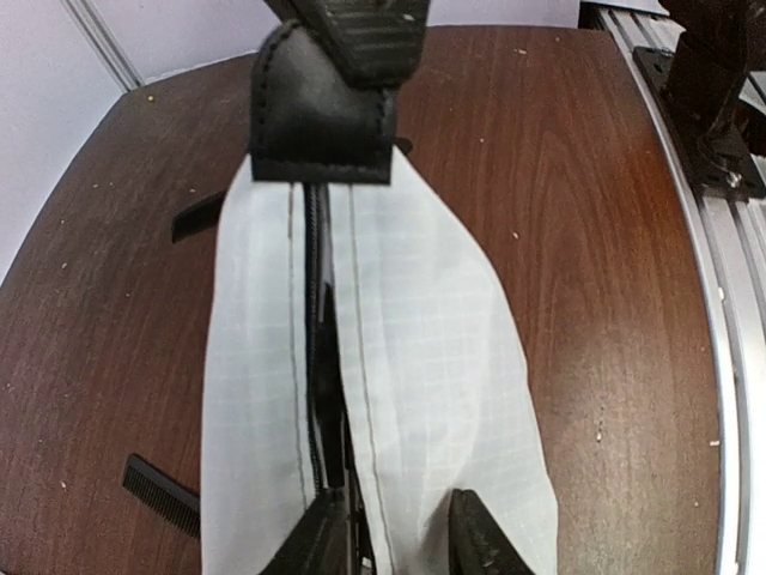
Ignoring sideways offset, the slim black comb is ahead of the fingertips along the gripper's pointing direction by 67 mm.
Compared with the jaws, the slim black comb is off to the left.
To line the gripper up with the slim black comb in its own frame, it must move 99 mm down.
